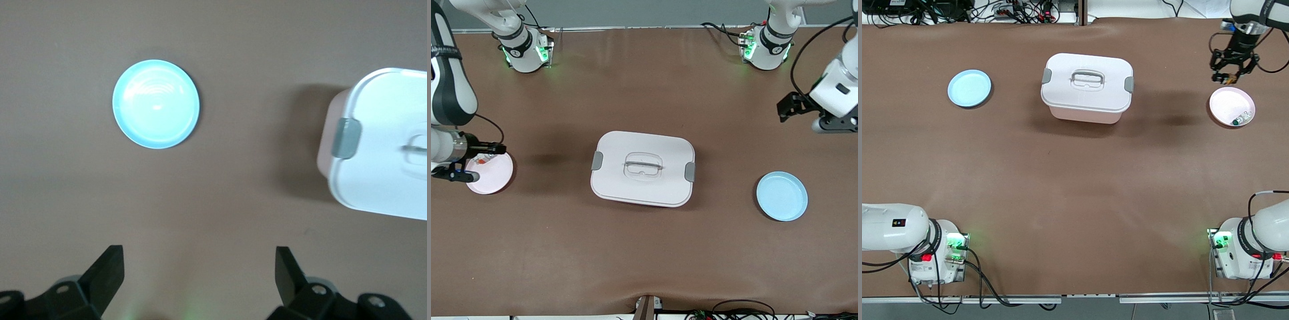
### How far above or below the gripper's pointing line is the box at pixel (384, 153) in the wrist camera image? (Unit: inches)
up 2.2

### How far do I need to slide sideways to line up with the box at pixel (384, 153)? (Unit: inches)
right 11.3

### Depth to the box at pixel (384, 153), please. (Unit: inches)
16.6

